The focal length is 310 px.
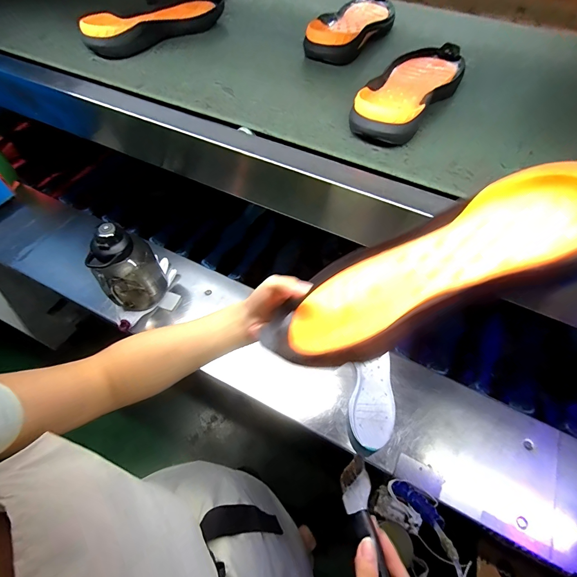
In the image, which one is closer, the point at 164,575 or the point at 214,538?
the point at 164,575

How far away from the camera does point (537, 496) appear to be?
0.587m

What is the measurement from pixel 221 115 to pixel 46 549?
0.526m

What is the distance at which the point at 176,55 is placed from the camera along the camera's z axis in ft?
1.989

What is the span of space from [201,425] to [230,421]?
0.370ft

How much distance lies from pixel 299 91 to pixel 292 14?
236 mm

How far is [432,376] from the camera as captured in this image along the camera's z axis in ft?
2.288

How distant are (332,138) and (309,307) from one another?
0.891 feet

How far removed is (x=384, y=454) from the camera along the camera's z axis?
0.622 meters

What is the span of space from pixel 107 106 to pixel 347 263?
484mm

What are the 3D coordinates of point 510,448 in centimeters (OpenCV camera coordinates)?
(43.8, 31.6, 62.0)

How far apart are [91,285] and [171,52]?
64.4cm

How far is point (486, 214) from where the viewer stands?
0.281 meters

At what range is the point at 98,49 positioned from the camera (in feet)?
1.899

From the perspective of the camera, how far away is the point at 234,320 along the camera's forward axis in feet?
1.226

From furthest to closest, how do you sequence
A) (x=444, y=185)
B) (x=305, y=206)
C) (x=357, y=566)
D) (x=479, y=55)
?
(x=305, y=206) > (x=479, y=55) > (x=444, y=185) > (x=357, y=566)

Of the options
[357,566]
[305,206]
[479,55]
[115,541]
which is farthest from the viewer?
[305,206]

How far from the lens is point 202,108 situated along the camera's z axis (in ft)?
1.631

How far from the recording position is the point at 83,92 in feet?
1.764

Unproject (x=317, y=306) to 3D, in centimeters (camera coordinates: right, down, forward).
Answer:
(3.1, 1.9, 33.9)

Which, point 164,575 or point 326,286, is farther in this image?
point 326,286

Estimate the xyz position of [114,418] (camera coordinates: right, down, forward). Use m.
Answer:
(-0.662, 0.493, 1.194)

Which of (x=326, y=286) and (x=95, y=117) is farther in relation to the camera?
(x=95, y=117)
